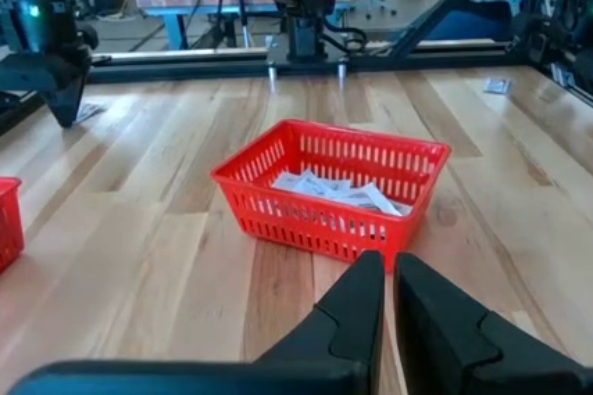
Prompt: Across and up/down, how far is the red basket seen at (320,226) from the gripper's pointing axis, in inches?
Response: left 1.3, then down 2.7

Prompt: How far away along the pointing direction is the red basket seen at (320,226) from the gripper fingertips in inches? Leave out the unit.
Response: 7.3

